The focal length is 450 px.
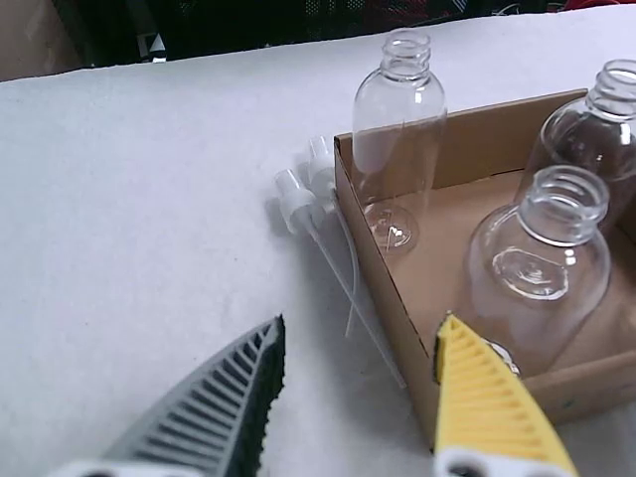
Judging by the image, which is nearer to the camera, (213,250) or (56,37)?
(213,250)

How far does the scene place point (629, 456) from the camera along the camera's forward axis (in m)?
0.184

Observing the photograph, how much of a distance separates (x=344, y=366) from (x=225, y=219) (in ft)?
0.361

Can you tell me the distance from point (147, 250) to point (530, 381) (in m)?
0.197

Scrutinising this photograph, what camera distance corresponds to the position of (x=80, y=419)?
198 millimetres

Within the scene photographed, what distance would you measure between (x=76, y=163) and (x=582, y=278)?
0.289 m

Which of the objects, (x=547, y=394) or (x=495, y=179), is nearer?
(x=547, y=394)

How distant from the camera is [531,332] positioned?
0.486 feet

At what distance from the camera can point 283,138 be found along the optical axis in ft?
1.002

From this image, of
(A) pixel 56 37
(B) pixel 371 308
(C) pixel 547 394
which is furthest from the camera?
(A) pixel 56 37

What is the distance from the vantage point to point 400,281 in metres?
0.232

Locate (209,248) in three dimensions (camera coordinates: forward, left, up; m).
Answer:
(0.252, 0.055, -0.008)

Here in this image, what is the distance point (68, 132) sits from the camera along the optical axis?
0.313 m

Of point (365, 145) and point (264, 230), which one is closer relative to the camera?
point (365, 145)

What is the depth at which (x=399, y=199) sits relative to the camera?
22.0 centimetres

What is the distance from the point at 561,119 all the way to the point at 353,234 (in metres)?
0.105

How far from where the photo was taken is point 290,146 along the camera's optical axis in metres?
0.301

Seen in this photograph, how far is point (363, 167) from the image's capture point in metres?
0.211

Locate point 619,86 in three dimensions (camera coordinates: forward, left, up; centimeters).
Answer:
(14.9, -10.3, 4.9)

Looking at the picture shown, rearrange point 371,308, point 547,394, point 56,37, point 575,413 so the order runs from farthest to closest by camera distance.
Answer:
1. point 56,37
2. point 371,308
3. point 575,413
4. point 547,394

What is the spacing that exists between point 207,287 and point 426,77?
14.7 cm

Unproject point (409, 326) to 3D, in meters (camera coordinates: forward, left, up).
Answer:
(0.171, -0.038, -0.035)
